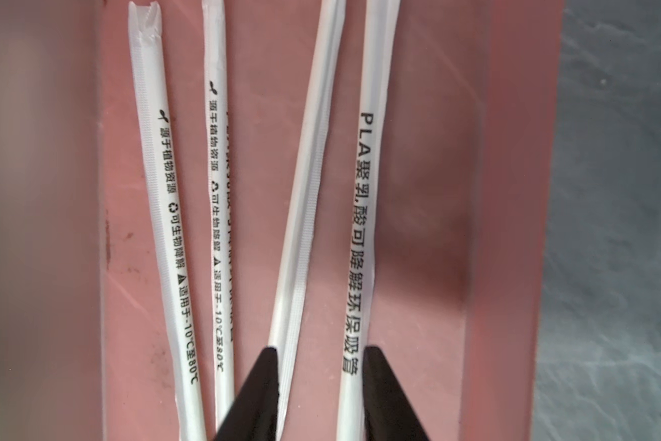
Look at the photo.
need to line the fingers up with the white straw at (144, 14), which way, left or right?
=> The answer is left.
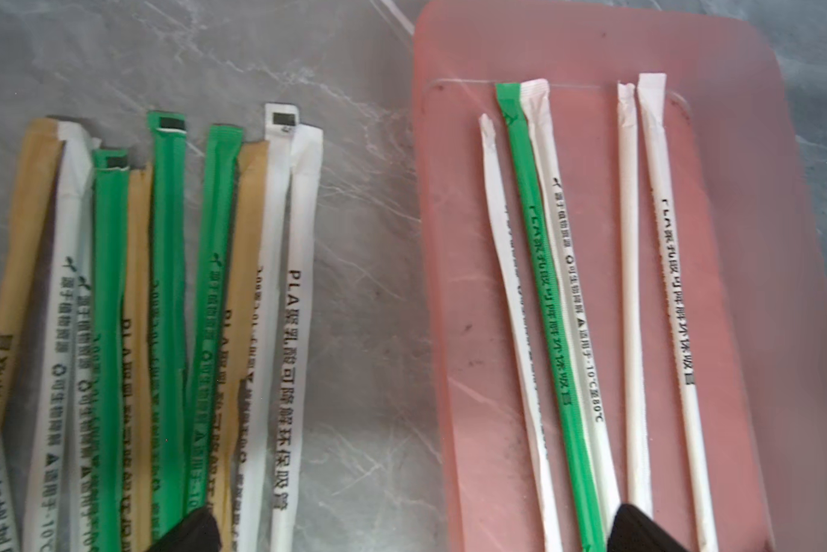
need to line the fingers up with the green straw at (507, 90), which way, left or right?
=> The answer is right.
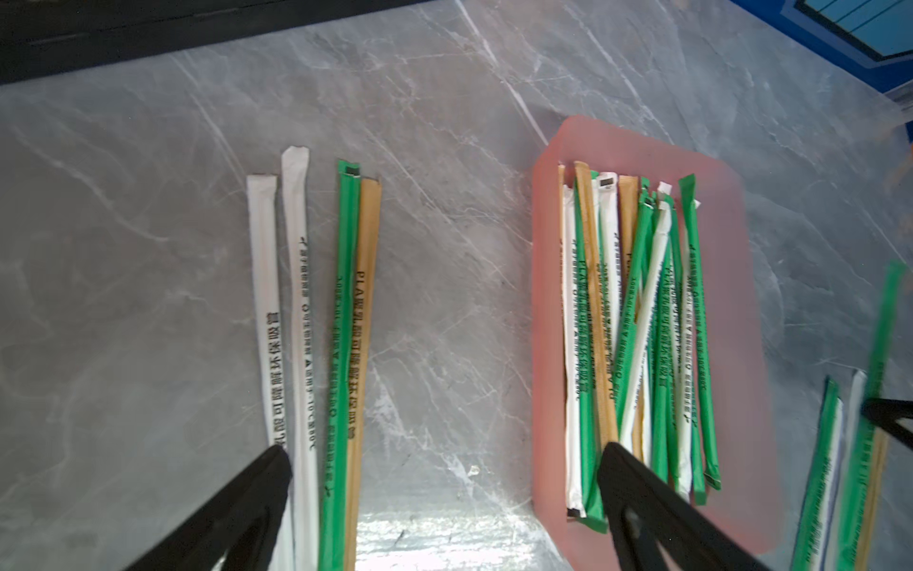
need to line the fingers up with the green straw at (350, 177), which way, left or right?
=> The answer is left.
